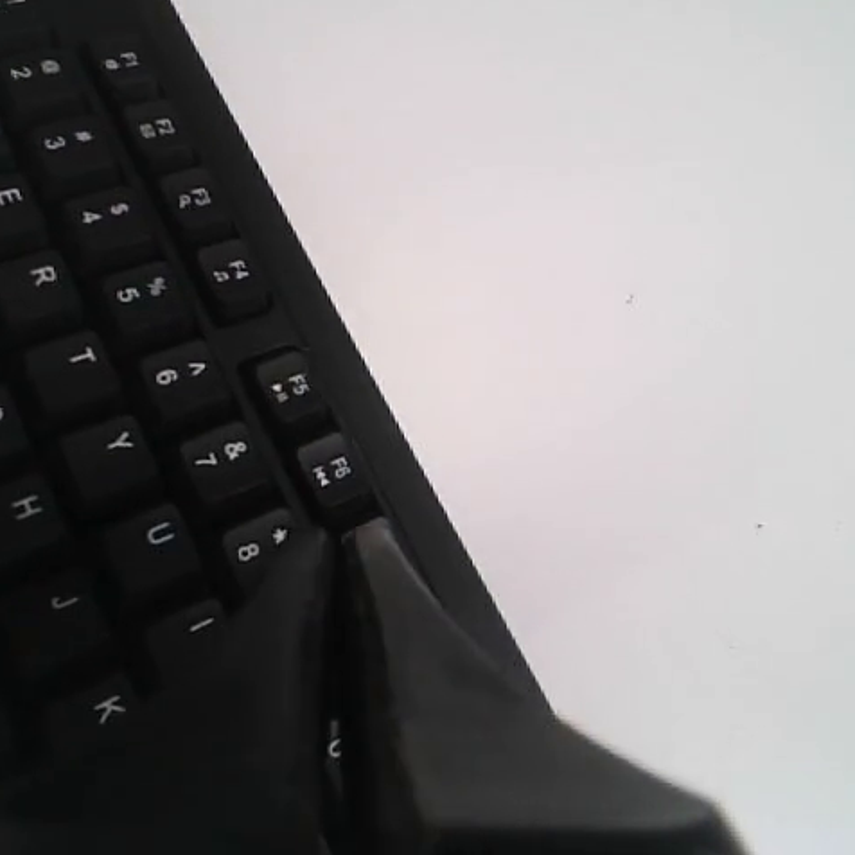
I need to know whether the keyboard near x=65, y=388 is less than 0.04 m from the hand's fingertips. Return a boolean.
false
